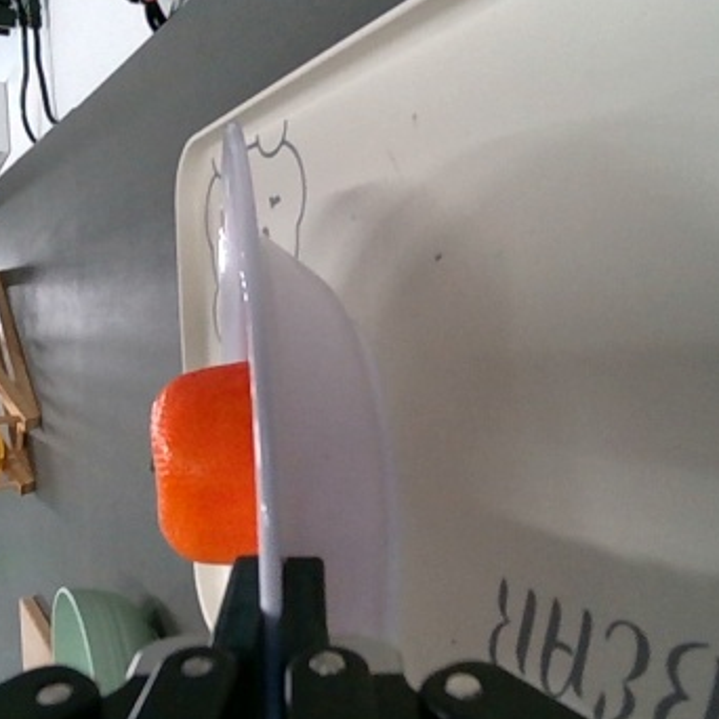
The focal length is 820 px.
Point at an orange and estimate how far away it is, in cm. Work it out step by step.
Position in the image: (204, 463)
Edges: (197, 371), (211, 564)
Size in pixels = √((211 - 197)² + (564 - 371)²) = 194 px
Actual size ≈ 5.1 cm
Distance from the camera = focal length · actual size / size in pixels = 820 · 5.1 / 194 = 21.6 cm
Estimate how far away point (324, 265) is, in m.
0.335
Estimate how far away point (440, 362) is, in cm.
27.0
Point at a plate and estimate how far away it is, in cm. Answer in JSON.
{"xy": [293, 389], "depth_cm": 14.8}
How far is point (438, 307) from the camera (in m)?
0.270
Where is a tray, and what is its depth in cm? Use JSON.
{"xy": [648, 200], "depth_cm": 19.8}
